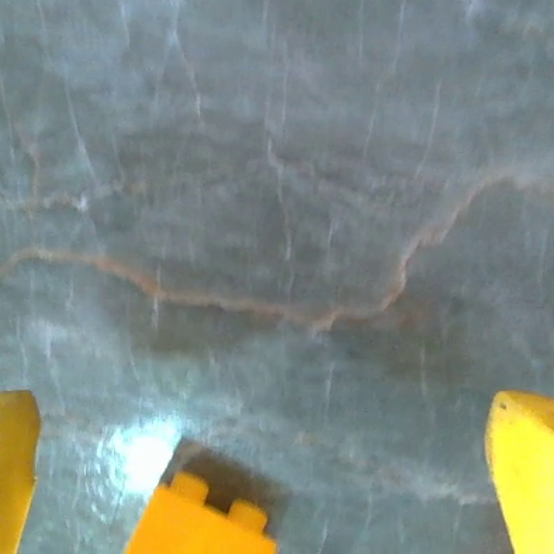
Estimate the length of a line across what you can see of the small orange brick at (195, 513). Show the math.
Real span ≈ 2.9 cm
Edges: (142, 513), (263, 513)
Span in pixels = 263 − 142 = 121 px
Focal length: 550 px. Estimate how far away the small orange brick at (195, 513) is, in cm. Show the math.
Depth = focal length × real span ÷ span in pixels = 550 × 2.9 ÷ 121 = 13.2 cm
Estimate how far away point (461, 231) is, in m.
0.134
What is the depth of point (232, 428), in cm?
13.9
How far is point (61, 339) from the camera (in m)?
0.141
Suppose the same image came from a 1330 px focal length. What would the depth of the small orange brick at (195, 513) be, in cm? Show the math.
Depth = focal length × real span ÷ span in pixels = 1330 × 2.9 ÷ 121 = 31.9 cm
